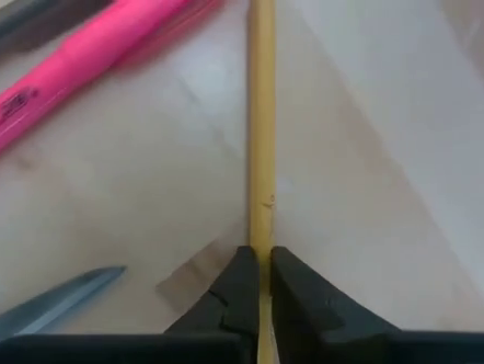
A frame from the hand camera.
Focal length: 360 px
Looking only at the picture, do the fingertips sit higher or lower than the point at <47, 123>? lower
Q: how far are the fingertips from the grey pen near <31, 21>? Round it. about 9 cm
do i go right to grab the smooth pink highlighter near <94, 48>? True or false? false
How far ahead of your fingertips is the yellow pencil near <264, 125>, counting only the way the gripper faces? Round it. about 1 cm
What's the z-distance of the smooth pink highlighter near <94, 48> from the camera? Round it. about 9 cm
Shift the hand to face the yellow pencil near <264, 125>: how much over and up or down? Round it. right 0 cm, up 4 cm
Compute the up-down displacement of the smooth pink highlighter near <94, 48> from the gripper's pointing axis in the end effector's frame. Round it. up 6 cm
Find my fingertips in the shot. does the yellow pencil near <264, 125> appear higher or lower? higher
